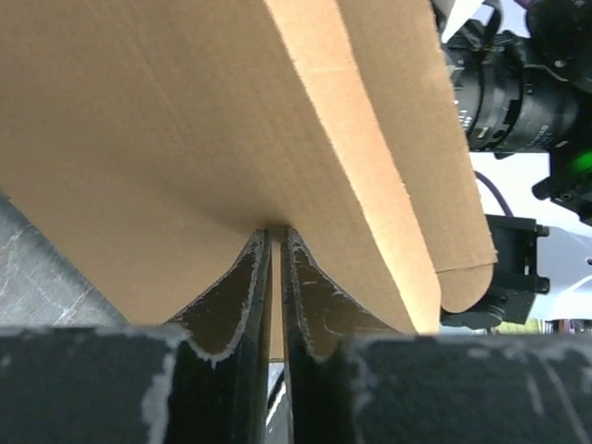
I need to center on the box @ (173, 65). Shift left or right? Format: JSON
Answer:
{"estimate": "left"}
